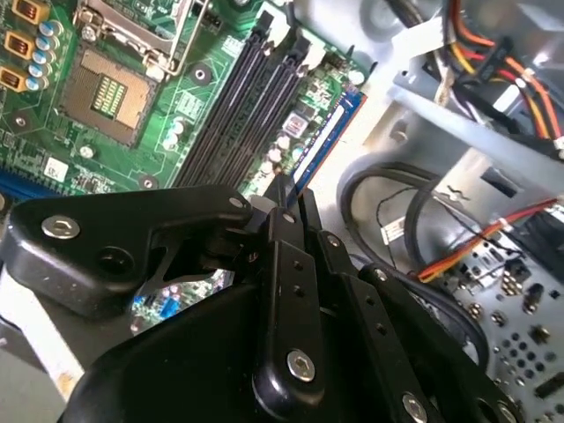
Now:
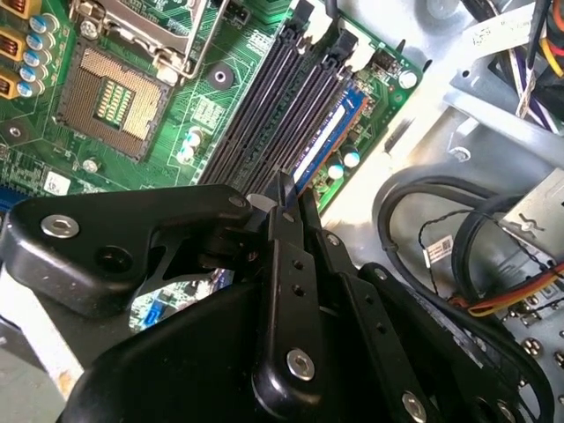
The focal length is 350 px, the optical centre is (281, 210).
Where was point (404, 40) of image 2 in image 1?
[353, 45]
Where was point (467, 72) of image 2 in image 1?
[405, 72]
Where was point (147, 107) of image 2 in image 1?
[137, 100]
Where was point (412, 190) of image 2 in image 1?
[368, 174]
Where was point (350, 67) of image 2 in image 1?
[306, 66]
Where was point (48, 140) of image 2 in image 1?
[49, 129]
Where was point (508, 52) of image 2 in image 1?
[434, 55]
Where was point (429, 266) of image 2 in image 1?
[387, 243]
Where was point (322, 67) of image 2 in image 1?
[285, 66]
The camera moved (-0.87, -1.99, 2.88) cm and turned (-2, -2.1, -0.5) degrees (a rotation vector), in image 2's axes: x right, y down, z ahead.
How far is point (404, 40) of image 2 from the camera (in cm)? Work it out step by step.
In image 1: (353, 45)
Lens distortion: small
Without the rotation = (353, 45) rotated by (2, 2.1, 0.5) degrees = (369, 29)
Shift in x = 369 - 404 = -35 px
Pixels from centre = 369 - 281 = 88 px
Depth = (focal length * move right - pixels from centre * move ahead) / shift = (350 * (-0.87) - 88 * 2.88) / (-35) = (-304.5 - 253.44) / (-35) = -557.94 / (-35) = 15.9 cm
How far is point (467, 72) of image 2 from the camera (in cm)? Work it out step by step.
In image 1: (405, 72)
Lens distortion: small
Without the rotation = (405, 72) rotated by (2, 2.1, 0.5) degrees = (423, 57)
Shift in x = 423 - 467 = -44 px
Pixels from centre = 423 - 281 = 142 px
Depth = (focal length * move right - pixels from centre * move ahead) / shift = (350 * (-0.87) - 142 * 2.88) / (-44) = (-304.5 - 408.96) / (-44) = -713.46 / (-44) = 16.2 cm
